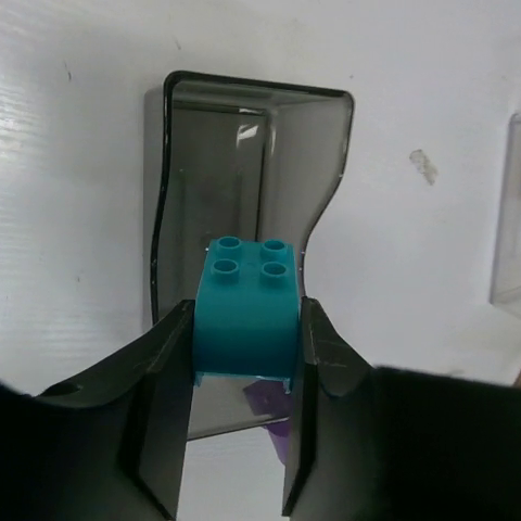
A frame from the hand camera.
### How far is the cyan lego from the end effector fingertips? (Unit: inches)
0.7 inches, roughly.

